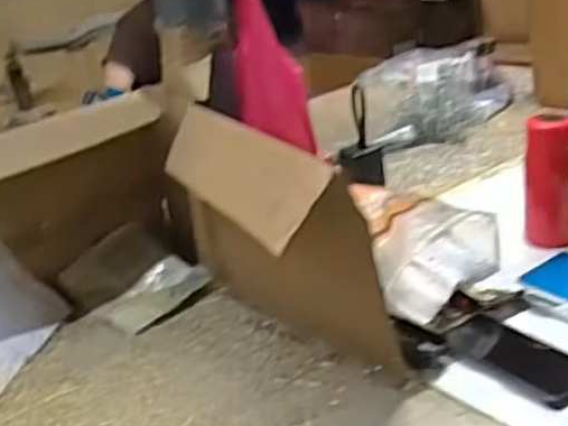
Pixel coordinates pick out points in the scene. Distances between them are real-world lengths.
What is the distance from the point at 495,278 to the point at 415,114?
2.147 ft

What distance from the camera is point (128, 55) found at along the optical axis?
1.92 metres

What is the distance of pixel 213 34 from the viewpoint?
96.7 cm

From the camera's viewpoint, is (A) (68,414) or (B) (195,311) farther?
(B) (195,311)

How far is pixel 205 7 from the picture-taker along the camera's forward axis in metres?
0.95

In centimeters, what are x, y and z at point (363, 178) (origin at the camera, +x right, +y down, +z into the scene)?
(12.2, -5.2, 107.7)

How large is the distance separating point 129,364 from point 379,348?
31.6 cm

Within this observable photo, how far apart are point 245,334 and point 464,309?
0.27 m

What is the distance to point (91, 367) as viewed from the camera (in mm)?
868

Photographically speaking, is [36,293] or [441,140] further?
[441,140]

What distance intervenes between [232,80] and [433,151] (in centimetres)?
55.0

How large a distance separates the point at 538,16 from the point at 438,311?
993 mm

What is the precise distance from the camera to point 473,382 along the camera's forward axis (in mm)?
709

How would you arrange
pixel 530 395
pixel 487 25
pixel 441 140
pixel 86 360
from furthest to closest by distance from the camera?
1. pixel 487 25
2. pixel 441 140
3. pixel 86 360
4. pixel 530 395

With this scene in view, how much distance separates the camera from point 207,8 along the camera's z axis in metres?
0.95

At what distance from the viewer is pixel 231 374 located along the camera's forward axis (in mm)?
802

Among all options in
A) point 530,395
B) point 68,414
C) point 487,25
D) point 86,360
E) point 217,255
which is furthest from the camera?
point 487,25

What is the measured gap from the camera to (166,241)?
3.754 feet

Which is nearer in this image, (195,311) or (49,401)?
(49,401)

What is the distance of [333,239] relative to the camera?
67.3cm

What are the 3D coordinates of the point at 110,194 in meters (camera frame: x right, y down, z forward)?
(-0.252, -0.027, 1.068)

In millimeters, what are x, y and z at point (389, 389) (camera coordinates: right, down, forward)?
(109, 182, 727)

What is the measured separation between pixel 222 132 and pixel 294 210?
19.0cm
